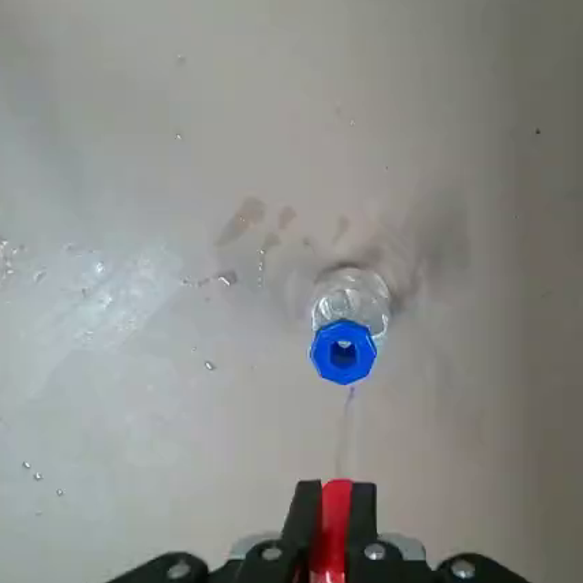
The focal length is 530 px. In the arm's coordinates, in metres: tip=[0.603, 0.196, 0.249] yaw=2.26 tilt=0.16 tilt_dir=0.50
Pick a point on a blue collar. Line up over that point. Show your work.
Blue collar: at (342, 350)
Going straight down, the gripper lands at: (360, 354)
Gap right in the image ~ -0.011 m
Gap up in the image ~ 0.000 m
Image right, in the arm's axes = (cos(yaw), sin(yaw)) = (cos(2.26), sin(2.26)) = (-0.636, 0.772)
Image up, in the arm's axes = (-sin(yaw), cos(yaw)) = (-0.772, -0.636)
Move = gap right * image right + gap up * image up = -0.011 * (-0.636, 0.772) + 0.000 * (-0.772, -0.636) = (0.007, -0.008) m
Goal = tip + move = (0.603, 0.196) + (0.007, -0.008) = (0.610, 0.188) m
Length of the move = sqrt(0.007**2 + (-0.008)**2) = 0.011 m
Lined up already (within 0.02 m)? 0.011 < 0.02, so yes
